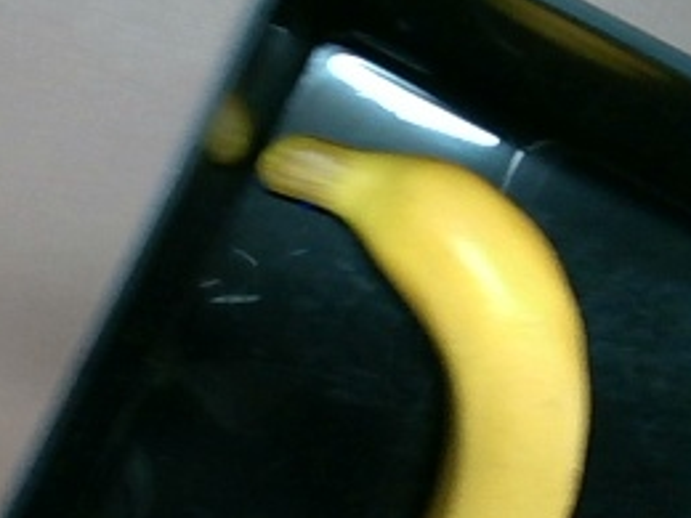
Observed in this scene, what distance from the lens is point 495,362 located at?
10.86 inches

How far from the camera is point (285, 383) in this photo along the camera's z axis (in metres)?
0.311

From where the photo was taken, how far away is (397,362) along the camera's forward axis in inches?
12.31

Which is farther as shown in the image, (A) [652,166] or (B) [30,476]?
(A) [652,166]

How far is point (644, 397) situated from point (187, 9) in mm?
175

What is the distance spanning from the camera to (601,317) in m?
0.314

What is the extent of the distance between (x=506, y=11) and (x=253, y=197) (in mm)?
104

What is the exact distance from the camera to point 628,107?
9.85 inches

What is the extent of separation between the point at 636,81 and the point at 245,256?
123mm

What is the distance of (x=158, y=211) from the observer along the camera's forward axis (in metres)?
0.209

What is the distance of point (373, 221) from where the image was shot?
11.18 inches

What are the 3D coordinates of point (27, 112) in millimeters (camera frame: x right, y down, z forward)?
(-95, -44, 303)

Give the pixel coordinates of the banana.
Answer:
[482, 415]

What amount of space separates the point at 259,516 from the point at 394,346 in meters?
0.067

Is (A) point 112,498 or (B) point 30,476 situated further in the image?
(A) point 112,498

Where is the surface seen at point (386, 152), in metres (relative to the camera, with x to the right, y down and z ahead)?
(0.010, -0.029, 0.290)

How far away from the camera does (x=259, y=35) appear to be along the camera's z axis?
211 mm

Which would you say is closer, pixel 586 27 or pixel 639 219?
pixel 586 27
